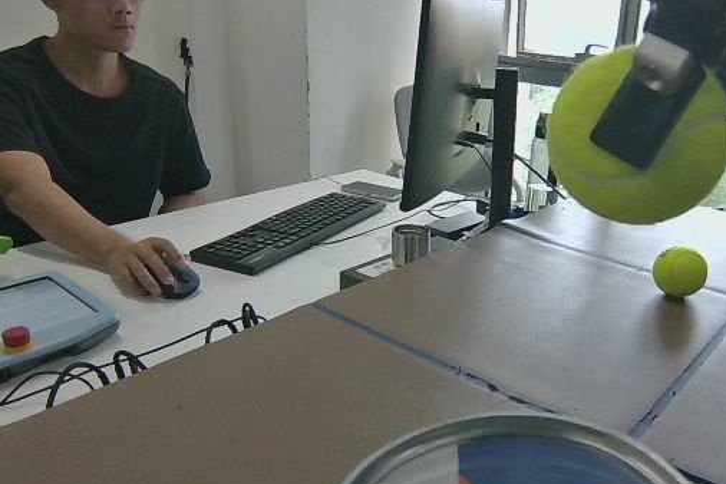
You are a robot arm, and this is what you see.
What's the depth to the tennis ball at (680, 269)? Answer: Maybe 0.84 m.
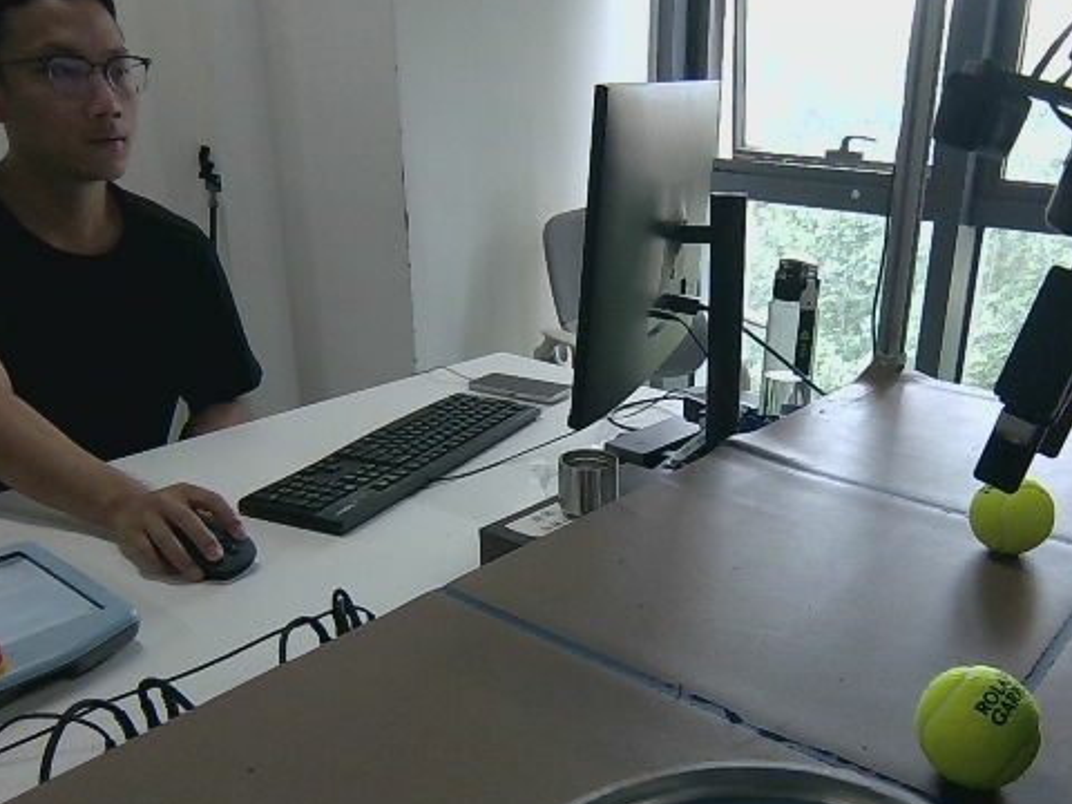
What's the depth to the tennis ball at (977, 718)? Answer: Maybe 0.56 m.
